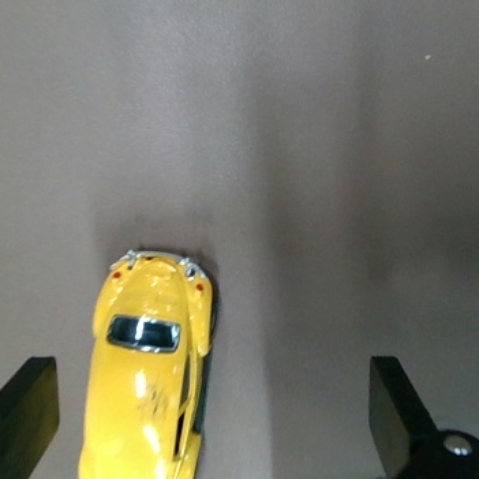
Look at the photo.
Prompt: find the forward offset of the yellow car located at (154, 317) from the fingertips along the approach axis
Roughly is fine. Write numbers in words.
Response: One inch

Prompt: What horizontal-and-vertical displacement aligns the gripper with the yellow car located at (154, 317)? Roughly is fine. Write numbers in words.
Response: Left by one inch, then up by zero inches

